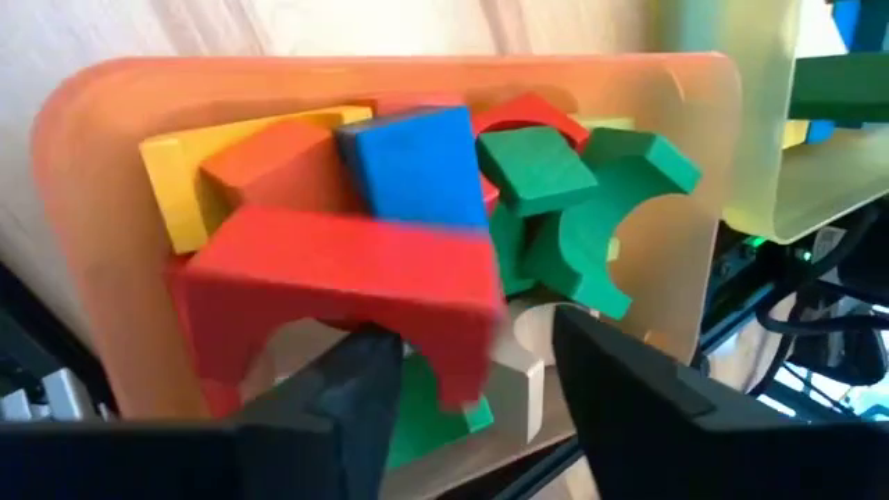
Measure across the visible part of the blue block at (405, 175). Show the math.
Actual span ≈ 2.9 cm
Opposite edges: (355, 183), (476, 165)
Span in pixels = √((476 - 355)² + (183 - 165)²) = 122 px
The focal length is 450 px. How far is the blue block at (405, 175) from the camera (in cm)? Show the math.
Depth = focal length · actual span / span in pixels = 450 · 2.9 / 122 = 10.7 cm
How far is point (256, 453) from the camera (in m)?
0.038
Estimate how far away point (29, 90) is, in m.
0.119
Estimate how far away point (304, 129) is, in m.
0.106
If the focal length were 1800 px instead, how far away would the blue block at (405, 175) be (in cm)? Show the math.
Depth = focal length · actual span / span in pixels = 1800 · 2.9 / 122 = 42.8 cm
